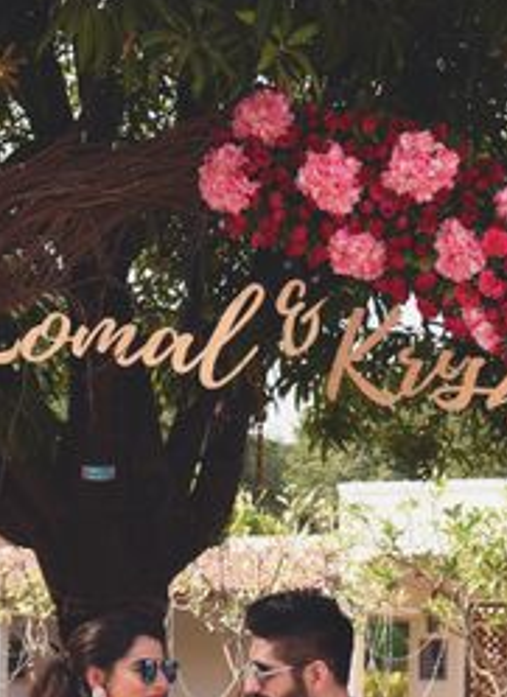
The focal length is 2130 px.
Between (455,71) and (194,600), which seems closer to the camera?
(455,71)

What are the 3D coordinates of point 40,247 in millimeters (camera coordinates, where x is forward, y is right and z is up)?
(6926, -688, 325)

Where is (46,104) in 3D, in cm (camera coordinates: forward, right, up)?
(1025, -99, 116)

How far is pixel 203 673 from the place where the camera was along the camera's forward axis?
3644 cm

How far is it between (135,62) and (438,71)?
7.27ft

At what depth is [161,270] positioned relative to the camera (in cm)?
1189

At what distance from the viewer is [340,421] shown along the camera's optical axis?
1278cm

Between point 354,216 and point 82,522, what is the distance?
3.90m

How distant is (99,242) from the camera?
275 inches

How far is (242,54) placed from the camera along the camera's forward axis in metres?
6.84

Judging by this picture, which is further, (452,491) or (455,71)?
(452,491)

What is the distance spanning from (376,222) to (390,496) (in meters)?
23.9

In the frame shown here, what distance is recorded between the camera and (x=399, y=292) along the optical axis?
7.03 meters

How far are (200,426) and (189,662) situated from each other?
2627 centimetres

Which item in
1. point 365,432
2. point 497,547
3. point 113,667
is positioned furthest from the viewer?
point 497,547

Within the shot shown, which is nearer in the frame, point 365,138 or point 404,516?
point 365,138

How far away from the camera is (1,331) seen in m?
10.0

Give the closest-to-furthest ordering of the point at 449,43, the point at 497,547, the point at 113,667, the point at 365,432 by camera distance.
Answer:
the point at 113,667, the point at 449,43, the point at 365,432, the point at 497,547

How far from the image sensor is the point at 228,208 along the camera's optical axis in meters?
6.92

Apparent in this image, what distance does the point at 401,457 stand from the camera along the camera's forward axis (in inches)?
536

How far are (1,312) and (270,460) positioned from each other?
42.6 meters

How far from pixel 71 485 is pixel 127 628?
4505 mm

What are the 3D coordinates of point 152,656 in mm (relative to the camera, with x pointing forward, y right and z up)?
(6005, -286, -873)
